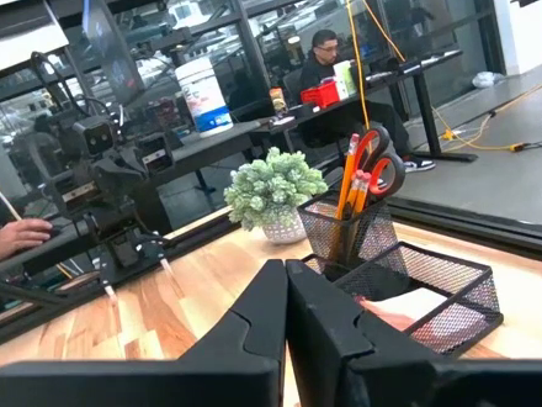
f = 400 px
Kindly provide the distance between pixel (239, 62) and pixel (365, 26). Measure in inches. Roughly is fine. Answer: 54
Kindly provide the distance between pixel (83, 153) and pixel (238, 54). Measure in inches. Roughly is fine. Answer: 131
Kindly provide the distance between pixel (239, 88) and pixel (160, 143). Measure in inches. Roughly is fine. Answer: 125
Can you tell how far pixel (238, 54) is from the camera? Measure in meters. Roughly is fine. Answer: 3.64
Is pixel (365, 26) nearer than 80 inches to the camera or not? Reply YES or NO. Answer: NO.
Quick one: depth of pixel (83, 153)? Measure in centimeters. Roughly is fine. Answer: 58
